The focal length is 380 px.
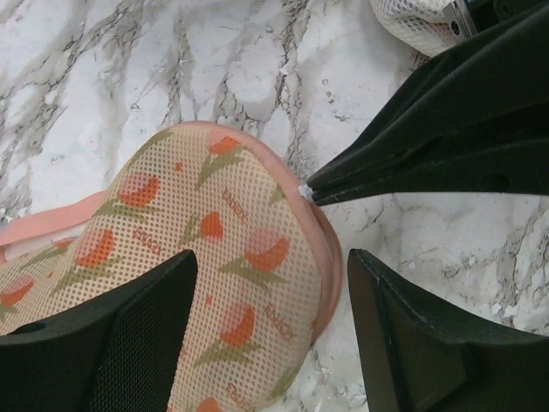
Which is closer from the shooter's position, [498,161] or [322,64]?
[498,161]

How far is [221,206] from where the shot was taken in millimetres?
212

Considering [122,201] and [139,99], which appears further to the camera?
[139,99]

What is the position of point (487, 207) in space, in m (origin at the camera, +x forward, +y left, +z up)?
(0.286, -0.166, -0.001)

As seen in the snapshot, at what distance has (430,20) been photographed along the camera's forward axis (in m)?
0.269

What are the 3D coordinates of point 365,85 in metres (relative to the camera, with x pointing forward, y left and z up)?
(0.318, -0.077, 0.102)

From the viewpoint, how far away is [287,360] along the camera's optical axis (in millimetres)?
199

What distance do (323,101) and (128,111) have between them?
0.168m

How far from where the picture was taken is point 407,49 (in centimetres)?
32.2

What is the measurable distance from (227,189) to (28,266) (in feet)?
0.547

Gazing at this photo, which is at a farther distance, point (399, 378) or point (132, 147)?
point (132, 147)

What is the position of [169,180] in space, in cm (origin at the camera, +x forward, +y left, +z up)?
(23.6, 6.4, 1.6)

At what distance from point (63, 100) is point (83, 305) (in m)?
0.309

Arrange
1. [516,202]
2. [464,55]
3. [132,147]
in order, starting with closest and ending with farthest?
[464,55] → [516,202] → [132,147]

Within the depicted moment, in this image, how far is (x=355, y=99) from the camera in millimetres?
316

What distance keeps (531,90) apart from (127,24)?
0.356 m

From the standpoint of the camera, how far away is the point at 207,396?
0.690ft

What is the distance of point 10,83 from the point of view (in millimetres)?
349

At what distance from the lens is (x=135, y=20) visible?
35.3 cm

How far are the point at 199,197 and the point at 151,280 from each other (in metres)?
0.119

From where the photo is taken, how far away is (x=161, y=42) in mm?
345

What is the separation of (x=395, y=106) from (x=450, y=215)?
15.3 cm

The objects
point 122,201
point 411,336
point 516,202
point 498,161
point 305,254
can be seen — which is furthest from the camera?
point 516,202
